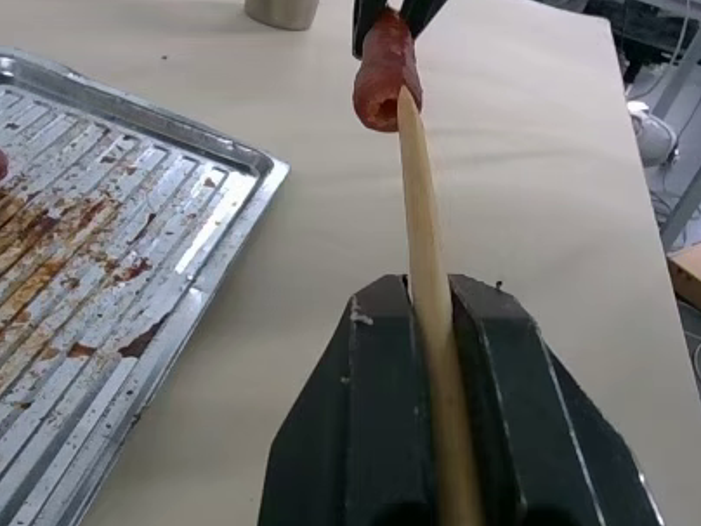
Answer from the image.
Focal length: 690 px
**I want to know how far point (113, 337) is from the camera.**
~19.5 centimeters

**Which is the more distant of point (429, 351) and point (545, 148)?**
point (545, 148)

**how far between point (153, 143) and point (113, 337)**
~11.4 centimeters

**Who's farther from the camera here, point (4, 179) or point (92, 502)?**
point (4, 179)

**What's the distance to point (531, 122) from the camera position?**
~43.1 centimeters

